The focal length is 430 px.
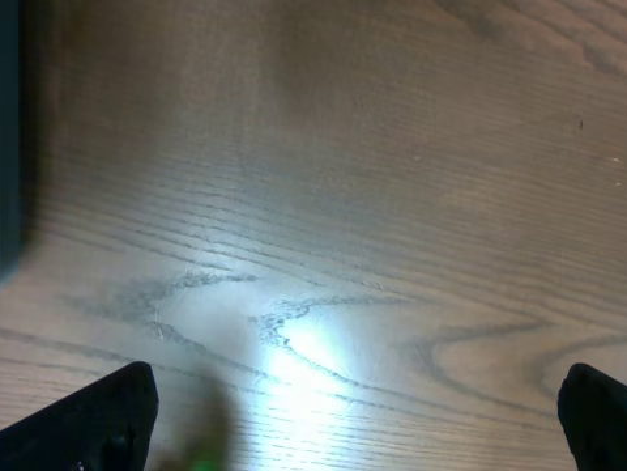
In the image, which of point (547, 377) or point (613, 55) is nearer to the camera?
point (613, 55)

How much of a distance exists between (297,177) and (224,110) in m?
0.059

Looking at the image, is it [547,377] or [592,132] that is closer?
[592,132]

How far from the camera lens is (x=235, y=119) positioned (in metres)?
0.263

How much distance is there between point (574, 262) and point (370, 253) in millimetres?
156

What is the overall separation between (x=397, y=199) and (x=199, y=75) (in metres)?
0.143

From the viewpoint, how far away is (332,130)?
0.875 ft

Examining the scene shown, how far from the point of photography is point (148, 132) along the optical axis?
0.861ft

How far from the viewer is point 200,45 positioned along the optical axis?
0.252m

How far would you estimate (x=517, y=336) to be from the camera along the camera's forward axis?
1.018 feet

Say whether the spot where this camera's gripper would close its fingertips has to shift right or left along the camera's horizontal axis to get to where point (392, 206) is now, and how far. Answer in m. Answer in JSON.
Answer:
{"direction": "right", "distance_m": 0.045}

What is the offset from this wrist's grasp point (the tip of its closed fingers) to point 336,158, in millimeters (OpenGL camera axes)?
(6, 83, -177)

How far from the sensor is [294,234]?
282 mm

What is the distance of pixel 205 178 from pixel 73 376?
6.38 inches

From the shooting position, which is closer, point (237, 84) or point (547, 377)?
point (237, 84)

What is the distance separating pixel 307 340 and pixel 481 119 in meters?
0.192

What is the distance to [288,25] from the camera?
0.251 m

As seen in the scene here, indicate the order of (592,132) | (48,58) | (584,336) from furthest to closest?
(584,336), (592,132), (48,58)

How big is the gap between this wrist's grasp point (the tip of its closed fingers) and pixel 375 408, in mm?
247

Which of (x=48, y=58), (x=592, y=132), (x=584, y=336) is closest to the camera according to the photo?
(x=48, y=58)

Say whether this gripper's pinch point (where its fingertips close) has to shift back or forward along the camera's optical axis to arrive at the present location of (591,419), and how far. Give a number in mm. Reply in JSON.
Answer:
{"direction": "back", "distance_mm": 18}

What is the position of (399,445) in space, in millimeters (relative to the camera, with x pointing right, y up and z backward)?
(68, -165, -328)

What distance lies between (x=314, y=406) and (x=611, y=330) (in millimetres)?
242

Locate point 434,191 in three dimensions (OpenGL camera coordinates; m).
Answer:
(0.082, 0.030, -0.280)

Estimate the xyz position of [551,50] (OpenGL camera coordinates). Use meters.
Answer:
(0.155, 0.121, -0.261)

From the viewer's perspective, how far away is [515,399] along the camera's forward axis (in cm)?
32.4

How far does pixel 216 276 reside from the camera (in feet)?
0.940
